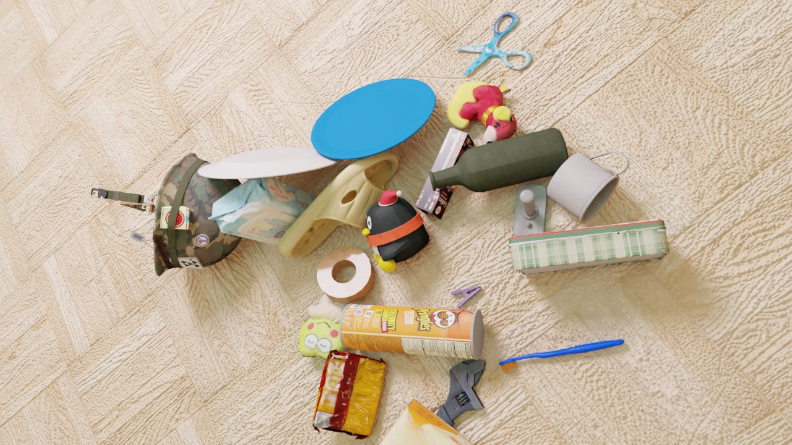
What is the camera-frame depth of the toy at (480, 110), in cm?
93.4
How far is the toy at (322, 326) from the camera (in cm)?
96.0
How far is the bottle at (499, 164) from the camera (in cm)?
87.5
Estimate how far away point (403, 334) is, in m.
0.85
